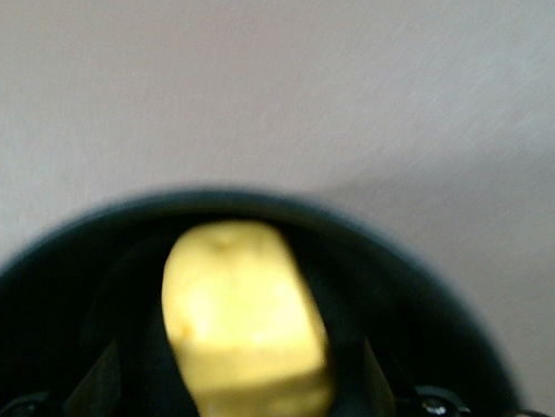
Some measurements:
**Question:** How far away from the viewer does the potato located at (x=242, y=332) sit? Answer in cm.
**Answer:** 13.9

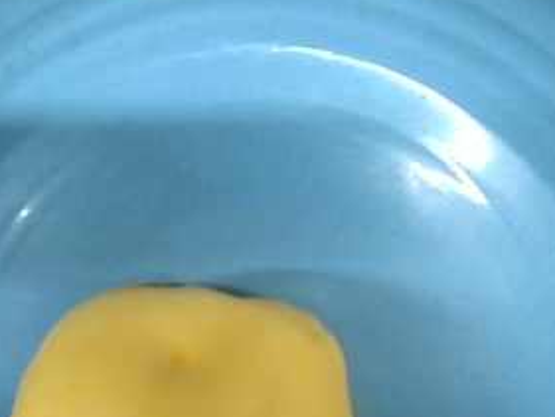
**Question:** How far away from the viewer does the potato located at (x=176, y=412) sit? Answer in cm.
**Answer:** 10.4

